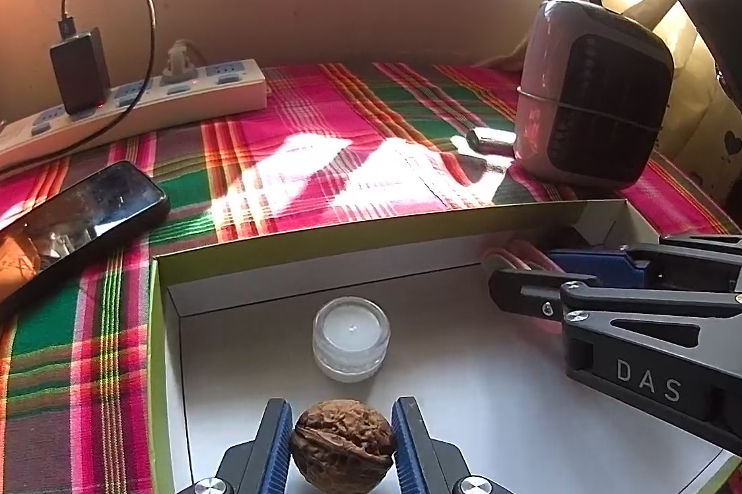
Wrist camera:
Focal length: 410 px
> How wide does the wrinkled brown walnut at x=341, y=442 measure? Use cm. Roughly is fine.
3 centimetres
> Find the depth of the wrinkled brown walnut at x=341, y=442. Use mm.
Roughly 103 millimetres.
